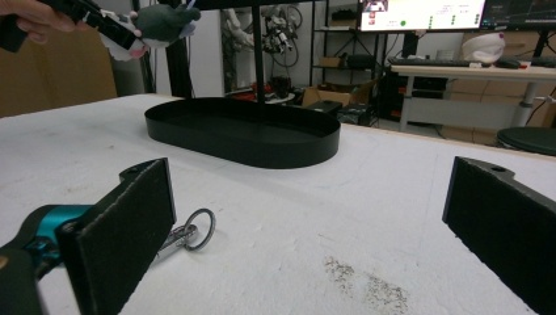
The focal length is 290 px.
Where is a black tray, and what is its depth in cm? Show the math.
Position in the image: (269, 135)
Edge pixels: (147, 120), (337, 144)
Size in the image = sqrt((337 - 147)^2 + (144 - 120)^2) = 192 px
Actual size: about 25.3 cm
Distance from the camera = focal length * actual size / size in the image = 290 * 25.3 / 192 = 38.2 cm
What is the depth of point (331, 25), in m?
3.074
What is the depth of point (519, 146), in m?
0.889
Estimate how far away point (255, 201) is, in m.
0.250
